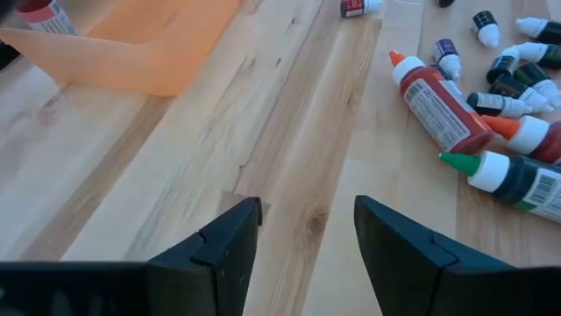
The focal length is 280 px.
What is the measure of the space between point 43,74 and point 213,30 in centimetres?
19.7

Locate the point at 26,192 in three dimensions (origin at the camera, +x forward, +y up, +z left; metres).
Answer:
(0.235, -0.027, 0.214)

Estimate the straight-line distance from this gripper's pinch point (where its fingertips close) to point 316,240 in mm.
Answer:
100

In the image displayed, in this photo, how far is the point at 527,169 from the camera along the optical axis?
18.4cm

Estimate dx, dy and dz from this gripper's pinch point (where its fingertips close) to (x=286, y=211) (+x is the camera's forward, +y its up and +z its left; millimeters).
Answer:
(104, -19, 7)

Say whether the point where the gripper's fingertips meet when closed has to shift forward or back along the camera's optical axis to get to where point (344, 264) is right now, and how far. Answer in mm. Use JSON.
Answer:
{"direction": "forward", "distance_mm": 82}

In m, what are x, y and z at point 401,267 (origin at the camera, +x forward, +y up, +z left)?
(0.070, -0.026, -0.030)

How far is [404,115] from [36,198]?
12.69 inches

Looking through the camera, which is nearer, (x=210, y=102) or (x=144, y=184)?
(x=144, y=184)

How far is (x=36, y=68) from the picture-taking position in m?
0.320

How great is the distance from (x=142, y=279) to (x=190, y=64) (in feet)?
0.935

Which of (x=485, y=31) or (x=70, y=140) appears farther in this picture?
(x=485, y=31)

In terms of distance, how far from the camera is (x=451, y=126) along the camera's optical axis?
210mm

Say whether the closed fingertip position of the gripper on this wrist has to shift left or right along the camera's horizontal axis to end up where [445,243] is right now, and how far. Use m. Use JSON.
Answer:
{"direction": "right", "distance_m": 0.029}

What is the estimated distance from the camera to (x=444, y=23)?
1.056 ft

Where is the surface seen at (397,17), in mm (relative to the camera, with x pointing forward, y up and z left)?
(333, 169, -136)

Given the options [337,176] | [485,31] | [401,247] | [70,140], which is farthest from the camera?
[485,31]

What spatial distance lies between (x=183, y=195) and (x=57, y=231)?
9.8 centimetres

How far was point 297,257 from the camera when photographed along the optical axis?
196 mm

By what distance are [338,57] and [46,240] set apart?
306 millimetres

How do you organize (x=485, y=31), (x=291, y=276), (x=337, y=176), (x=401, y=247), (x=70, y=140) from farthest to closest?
(x=485, y=31) > (x=70, y=140) > (x=337, y=176) > (x=291, y=276) > (x=401, y=247)

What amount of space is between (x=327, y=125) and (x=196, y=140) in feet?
0.386

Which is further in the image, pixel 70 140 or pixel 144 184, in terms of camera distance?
pixel 70 140

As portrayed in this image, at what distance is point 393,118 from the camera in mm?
255

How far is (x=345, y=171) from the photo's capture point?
229 millimetres

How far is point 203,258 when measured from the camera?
61 mm

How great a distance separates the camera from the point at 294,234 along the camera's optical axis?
0.204 metres
